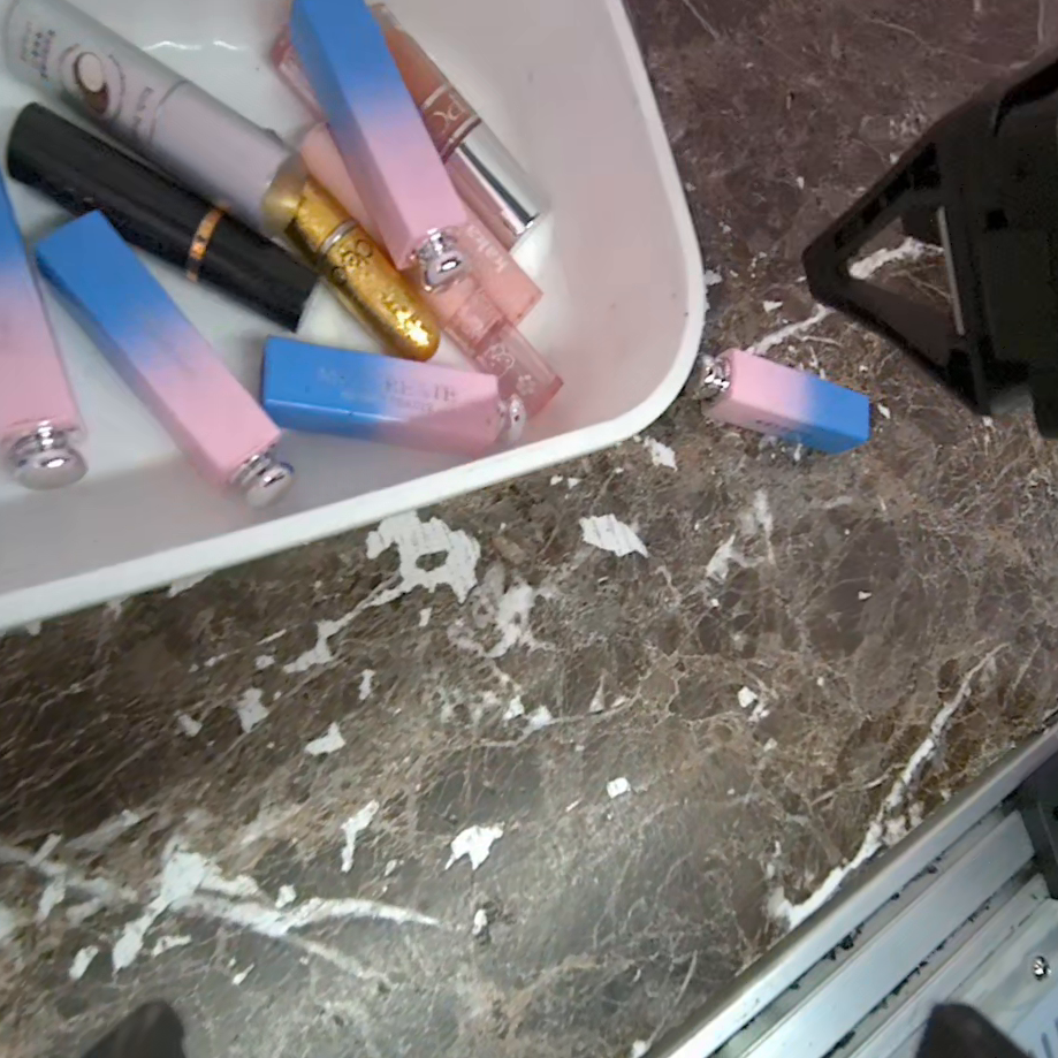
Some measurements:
Question: Would you mind estimating how wide the lipstick @ (x=128, y=311) is?
(1) 0.01 meters
(2) 0.02 meters
(3) 0.04 meters
(4) 0.09 meters
Answer: (2) 0.02 meters

